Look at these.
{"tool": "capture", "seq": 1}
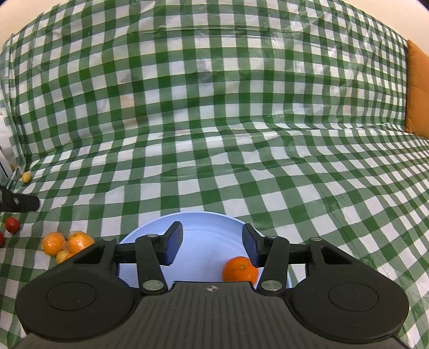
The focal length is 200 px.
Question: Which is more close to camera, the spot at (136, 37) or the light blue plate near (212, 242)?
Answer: the light blue plate near (212, 242)

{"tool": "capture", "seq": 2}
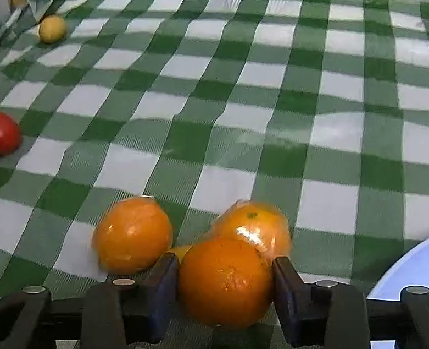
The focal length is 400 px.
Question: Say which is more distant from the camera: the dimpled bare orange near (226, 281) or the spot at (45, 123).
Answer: the spot at (45, 123)

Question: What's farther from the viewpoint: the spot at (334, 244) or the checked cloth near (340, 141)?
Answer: the checked cloth near (340, 141)

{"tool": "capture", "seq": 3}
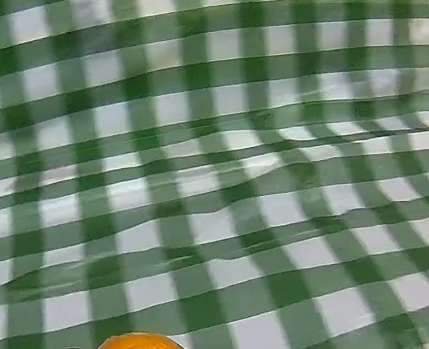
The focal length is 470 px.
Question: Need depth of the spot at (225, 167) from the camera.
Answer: ~43.9 cm

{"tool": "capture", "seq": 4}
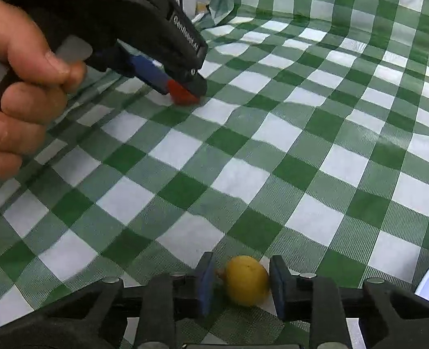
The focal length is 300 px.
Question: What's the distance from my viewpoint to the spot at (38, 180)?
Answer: ~22.9 cm

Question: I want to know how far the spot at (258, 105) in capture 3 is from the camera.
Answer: ~50.8 cm

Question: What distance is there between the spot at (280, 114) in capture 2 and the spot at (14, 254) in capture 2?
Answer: ~18.9 cm

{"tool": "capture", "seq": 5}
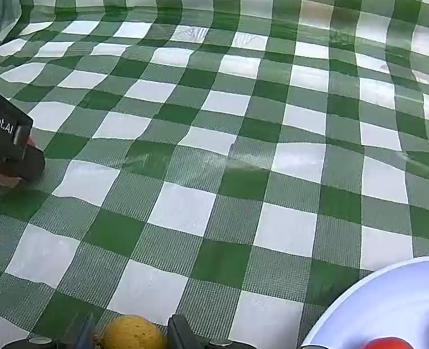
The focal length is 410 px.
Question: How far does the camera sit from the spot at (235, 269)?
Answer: ~21.3 cm

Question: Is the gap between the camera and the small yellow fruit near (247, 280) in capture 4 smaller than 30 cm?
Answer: yes

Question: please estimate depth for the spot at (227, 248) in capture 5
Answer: ~22.2 cm

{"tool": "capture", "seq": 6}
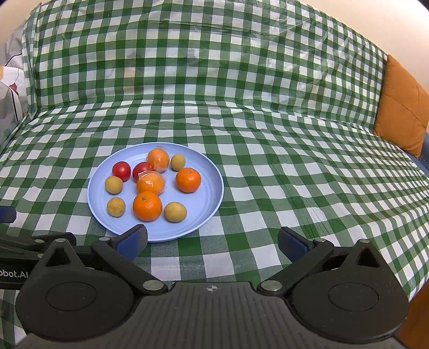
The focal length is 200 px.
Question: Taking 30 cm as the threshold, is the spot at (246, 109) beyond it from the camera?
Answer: yes

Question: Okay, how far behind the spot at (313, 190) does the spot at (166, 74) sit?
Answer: ~16.7 cm

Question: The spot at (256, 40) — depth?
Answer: ~49.2 cm

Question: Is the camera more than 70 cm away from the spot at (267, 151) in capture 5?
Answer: no

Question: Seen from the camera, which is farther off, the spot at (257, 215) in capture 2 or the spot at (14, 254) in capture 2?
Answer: the spot at (14, 254) in capture 2

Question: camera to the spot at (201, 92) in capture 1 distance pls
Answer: ~42.7 cm

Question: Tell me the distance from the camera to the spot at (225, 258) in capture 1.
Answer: ~21.8 cm

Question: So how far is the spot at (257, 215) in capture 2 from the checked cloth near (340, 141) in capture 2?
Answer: ~10.2 cm

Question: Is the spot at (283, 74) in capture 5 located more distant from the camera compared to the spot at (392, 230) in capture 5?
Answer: yes

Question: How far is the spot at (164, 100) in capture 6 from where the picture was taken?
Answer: ~53.2 cm

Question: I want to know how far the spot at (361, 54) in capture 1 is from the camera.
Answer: ~40.4 cm

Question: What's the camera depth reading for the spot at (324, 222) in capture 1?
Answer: ~25.6 cm

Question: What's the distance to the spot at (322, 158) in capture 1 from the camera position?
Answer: ~37.3 cm

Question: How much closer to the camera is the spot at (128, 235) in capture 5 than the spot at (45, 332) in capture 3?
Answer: 7.2 cm

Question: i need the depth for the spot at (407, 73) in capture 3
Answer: ~52.3 cm

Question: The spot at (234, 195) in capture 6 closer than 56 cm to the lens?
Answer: yes

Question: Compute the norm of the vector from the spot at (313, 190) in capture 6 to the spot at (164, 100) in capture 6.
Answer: ~44.9 cm

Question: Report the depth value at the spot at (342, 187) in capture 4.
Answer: ~20.7 cm

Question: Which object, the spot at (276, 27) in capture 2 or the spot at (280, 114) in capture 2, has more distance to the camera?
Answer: the spot at (276, 27) in capture 2

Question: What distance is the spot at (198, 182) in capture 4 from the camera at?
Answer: ~21.8 cm

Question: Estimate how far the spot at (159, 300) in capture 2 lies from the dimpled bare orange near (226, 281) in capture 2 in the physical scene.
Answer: ~2.7 cm

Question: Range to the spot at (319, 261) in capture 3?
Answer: ~34.2 cm

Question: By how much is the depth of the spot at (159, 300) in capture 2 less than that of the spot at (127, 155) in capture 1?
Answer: 28.0 cm

